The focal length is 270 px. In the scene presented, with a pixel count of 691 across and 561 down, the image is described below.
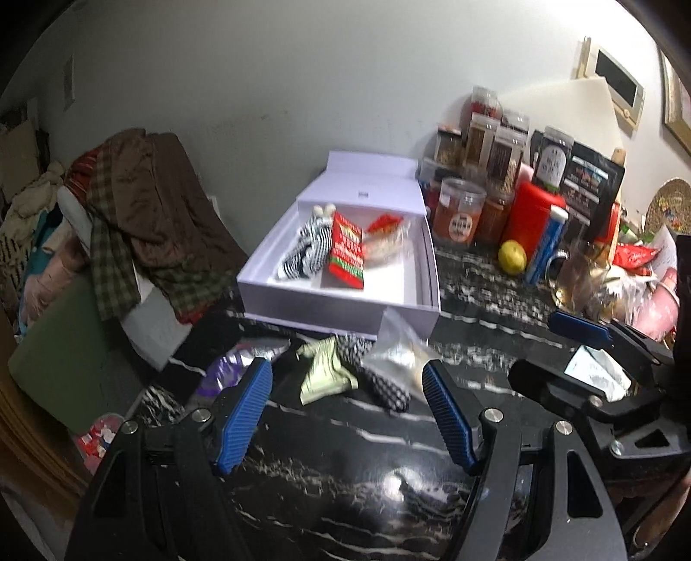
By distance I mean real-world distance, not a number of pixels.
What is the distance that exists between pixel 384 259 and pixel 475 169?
10.87 inches

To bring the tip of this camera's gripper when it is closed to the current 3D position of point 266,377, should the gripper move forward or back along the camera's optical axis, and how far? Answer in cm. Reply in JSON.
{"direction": "back", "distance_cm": 2.1}

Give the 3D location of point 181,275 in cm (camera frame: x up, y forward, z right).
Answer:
(4.8, 68.0, -48.4)

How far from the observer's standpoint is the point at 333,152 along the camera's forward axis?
594 mm

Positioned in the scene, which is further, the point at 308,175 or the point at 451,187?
the point at 308,175

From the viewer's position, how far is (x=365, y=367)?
0.678ft

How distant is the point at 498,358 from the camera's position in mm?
277

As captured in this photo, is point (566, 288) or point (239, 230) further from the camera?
point (239, 230)

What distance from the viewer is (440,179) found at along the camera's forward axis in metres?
0.463

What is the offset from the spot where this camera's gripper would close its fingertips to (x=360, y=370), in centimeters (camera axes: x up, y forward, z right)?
(-4.5, 13.1, 1.7)

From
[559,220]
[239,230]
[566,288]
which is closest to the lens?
[559,220]

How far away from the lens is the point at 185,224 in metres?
0.704

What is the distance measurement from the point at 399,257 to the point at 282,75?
0.573m

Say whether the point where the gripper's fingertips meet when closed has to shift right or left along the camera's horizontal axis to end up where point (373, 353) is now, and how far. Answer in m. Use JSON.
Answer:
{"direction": "right", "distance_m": 0.025}

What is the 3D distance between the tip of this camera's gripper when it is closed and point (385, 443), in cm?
13.3

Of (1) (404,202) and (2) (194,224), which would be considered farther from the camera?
(2) (194,224)

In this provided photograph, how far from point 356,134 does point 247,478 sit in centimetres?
69.1

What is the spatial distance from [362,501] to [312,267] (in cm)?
27.8

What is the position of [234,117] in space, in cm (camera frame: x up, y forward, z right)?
(51.5, 60.9, -32.6)

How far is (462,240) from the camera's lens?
437 millimetres

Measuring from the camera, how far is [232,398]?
8.3 cm

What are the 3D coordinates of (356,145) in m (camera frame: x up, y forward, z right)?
(0.369, 0.596, 0.029)

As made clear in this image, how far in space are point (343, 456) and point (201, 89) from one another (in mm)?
961

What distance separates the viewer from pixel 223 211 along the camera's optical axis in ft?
2.785

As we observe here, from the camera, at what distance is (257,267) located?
0.318 m

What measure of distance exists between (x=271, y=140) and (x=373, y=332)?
633 millimetres

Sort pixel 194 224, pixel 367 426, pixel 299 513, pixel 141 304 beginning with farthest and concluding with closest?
pixel 194 224 → pixel 141 304 → pixel 367 426 → pixel 299 513
